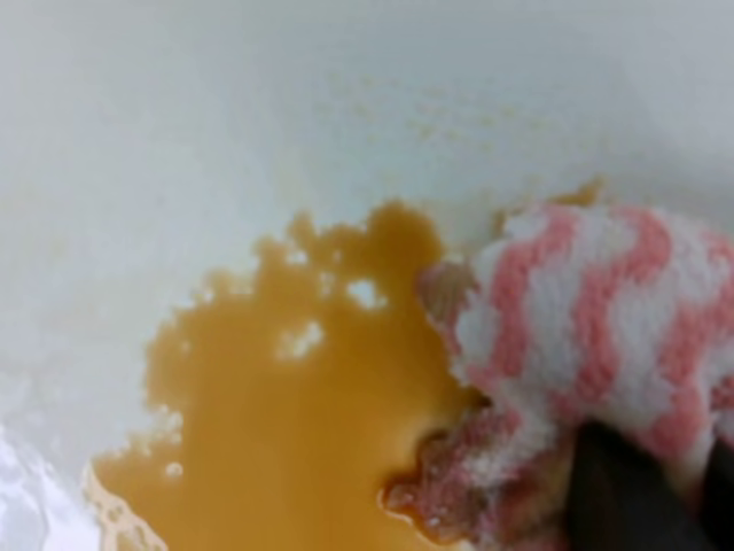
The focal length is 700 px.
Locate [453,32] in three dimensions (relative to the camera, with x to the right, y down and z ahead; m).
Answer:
(0.021, -0.057, 0.152)

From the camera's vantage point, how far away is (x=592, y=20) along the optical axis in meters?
0.146

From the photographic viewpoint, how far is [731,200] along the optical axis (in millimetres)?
142

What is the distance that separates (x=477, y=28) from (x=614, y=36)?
0.028 metres

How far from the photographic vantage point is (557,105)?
0.487ft

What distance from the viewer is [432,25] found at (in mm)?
153

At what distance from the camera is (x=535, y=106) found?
150 millimetres

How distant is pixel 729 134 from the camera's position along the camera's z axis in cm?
14.2

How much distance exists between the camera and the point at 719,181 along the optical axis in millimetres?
143

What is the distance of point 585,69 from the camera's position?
14.7 centimetres

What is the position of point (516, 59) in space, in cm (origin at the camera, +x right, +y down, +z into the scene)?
(3.5, -5.0, 15.0)

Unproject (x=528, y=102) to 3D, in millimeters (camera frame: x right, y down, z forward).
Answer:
(37, -41, 150)

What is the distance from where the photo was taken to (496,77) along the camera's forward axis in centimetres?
15.1
